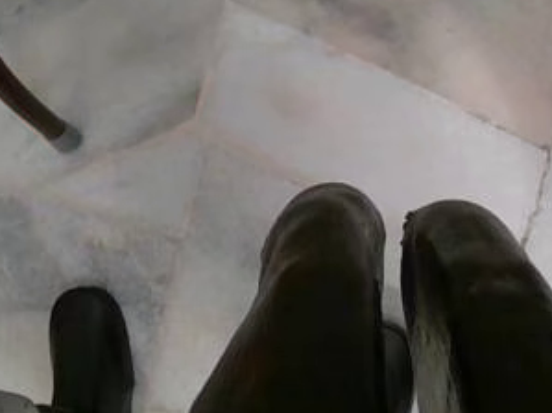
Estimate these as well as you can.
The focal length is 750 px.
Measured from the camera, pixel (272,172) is 65.8cm away.
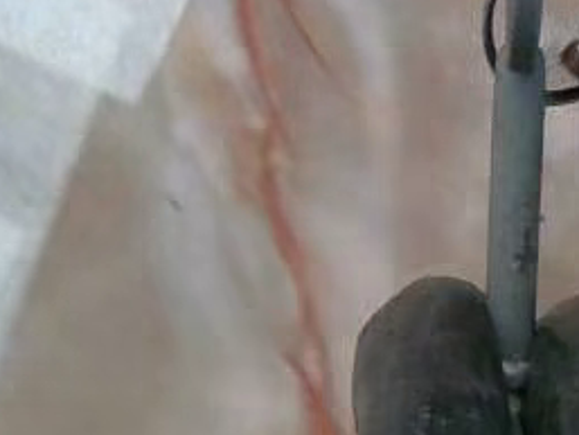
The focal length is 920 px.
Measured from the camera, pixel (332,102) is 21.0cm away.
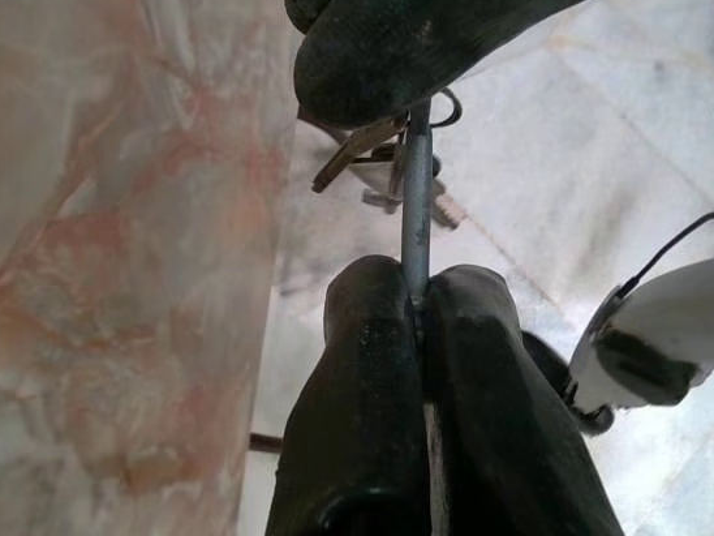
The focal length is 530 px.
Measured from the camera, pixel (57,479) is 26.0cm away.
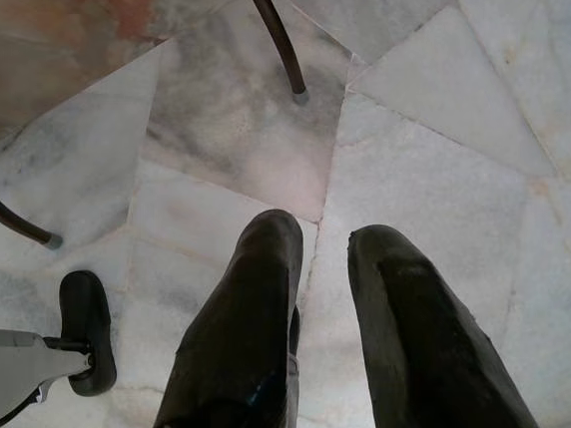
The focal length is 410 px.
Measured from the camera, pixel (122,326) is 64.5cm away.
